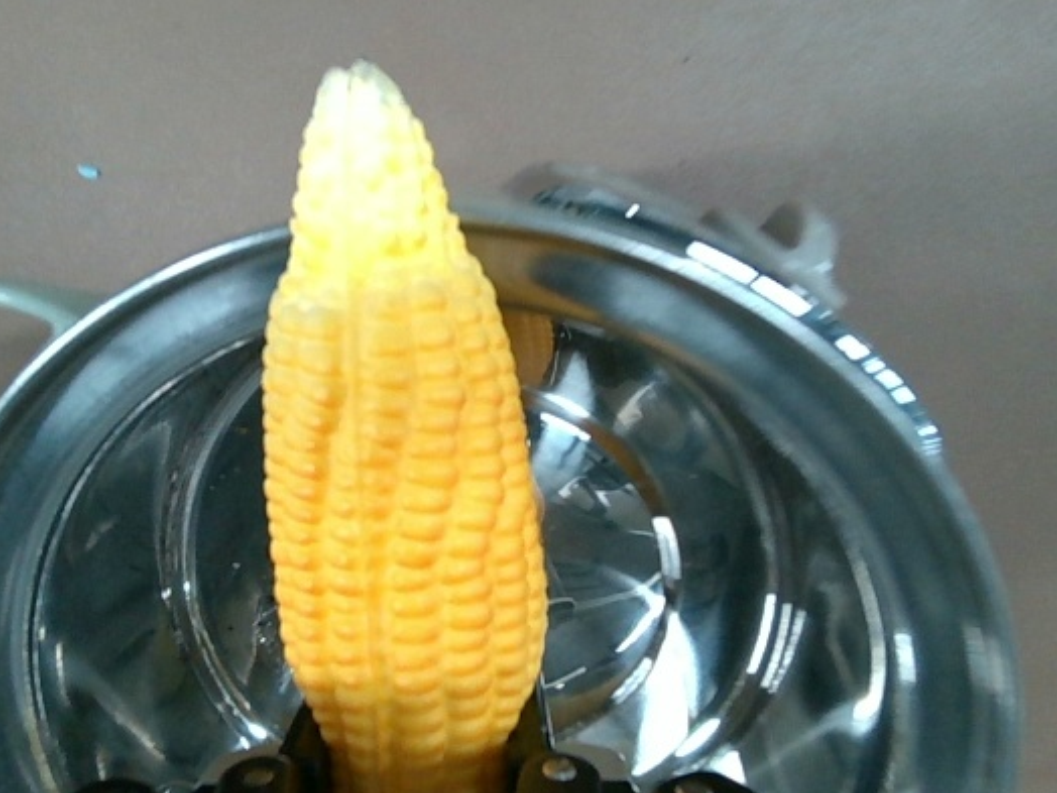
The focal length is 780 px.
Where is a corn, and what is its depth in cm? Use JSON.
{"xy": [410, 590], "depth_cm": 13.1}
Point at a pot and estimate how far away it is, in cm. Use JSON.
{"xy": [779, 618], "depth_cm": 19.8}
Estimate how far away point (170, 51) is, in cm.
25.8
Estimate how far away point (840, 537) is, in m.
0.165
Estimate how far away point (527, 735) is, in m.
0.131
